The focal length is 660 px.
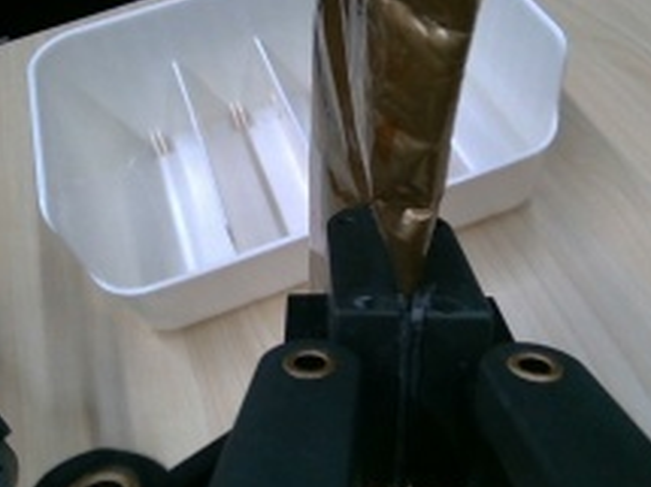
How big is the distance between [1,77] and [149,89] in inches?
6.86

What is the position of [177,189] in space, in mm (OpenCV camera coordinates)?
(-85, -32, 377)

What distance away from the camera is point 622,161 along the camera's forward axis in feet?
1.164

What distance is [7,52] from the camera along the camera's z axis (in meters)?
0.481

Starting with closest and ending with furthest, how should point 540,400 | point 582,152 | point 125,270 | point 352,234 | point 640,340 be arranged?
point 540,400, point 352,234, point 640,340, point 125,270, point 582,152

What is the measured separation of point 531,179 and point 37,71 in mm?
245

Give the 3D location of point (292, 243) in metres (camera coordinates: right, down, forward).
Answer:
(-0.014, 0.000, 0.287)

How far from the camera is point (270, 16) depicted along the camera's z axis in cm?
35.2

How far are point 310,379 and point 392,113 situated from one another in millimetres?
32

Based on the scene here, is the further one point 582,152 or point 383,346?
point 582,152

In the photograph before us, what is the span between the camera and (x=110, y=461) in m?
0.061

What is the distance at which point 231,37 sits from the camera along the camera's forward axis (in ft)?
1.159

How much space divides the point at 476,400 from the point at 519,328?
0.796ft

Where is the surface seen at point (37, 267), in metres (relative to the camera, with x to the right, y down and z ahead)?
(-0.158, 0.013, 0.361)

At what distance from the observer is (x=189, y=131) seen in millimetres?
390

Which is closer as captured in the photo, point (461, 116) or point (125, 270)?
point (125, 270)

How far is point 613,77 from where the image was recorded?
39.3 cm

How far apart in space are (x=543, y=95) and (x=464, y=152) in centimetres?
6.8

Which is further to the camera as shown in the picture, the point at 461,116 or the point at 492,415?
the point at 461,116

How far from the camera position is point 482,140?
0.369 metres

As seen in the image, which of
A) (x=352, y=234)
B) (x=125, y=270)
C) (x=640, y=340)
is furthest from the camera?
(x=125, y=270)

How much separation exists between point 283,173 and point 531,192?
0.443 feet

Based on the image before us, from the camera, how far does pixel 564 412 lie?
0.212ft
